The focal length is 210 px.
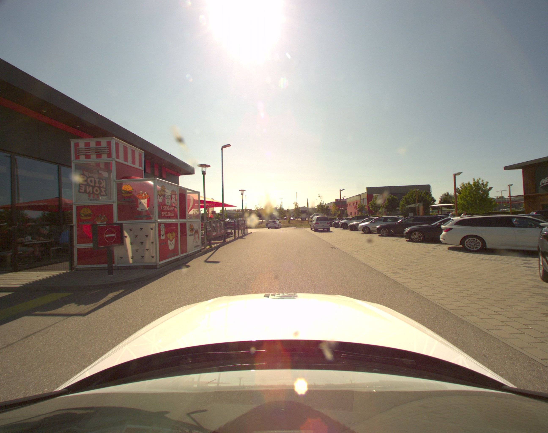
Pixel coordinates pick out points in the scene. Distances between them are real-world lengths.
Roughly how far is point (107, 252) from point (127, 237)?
74cm

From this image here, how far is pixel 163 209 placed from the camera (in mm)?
6643

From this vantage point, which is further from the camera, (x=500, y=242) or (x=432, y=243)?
(x=432, y=243)

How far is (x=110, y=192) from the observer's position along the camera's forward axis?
23.4 feet

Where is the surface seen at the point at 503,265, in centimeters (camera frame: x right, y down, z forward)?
(658, 144, 597)

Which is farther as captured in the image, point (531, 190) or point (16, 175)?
point (531, 190)

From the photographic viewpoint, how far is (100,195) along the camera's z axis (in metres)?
6.85

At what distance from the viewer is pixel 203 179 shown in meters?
10.2

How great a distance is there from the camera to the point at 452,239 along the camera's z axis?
866 centimetres

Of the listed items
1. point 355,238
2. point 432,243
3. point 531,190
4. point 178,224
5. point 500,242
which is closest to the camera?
point 178,224

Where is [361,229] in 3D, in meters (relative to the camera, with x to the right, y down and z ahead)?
(7.61, 1.29, 18.62)

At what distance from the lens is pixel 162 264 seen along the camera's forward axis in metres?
6.12

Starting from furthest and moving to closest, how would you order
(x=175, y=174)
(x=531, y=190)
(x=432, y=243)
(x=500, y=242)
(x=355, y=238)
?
(x=531, y=190), (x=175, y=174), (x=355, y=238), (x=432, y=243), (x=500, y=242)

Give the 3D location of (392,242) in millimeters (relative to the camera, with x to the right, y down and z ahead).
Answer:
(6596, 1521, 11772)

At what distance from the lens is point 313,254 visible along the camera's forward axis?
8355mm

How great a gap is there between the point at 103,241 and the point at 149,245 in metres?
1.37

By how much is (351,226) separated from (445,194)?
70308mm

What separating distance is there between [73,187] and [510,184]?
171 ft

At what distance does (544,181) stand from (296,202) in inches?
2055

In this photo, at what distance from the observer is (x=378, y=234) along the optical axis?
1650 centimetres

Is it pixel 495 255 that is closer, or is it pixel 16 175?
pixel 495 255

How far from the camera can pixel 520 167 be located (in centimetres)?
3532

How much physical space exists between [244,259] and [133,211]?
3.93 m
